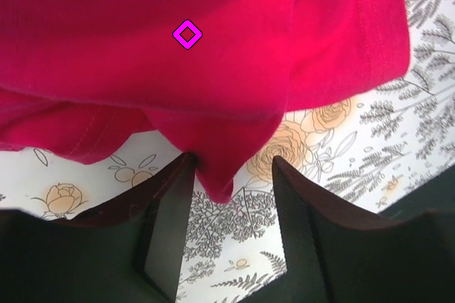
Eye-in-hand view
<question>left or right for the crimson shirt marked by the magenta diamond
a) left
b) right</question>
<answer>a</answer>
